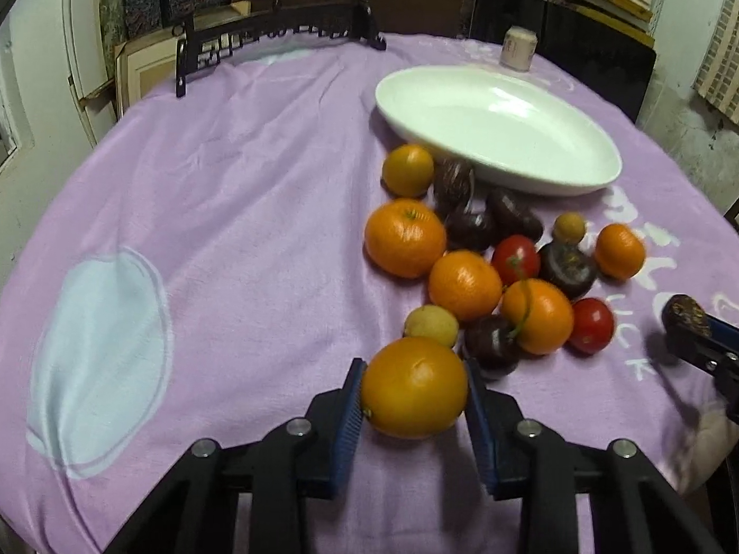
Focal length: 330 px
Question: In comparison with the white plate at x=525, y=139, is the orange at x=405, y=235 positioned left or right in the photo?
[A] right
[B] left
Answer: B

Question: camera fixed. does the dark fruit at x=566, y=266 move left or right to get centred horizontally?
[A] right
[B] left
Answer: B

Question: Estimate the width of the orange at x=405, y=235: is it above 2 cm?
[A] Yes
[B] No
Answer: A

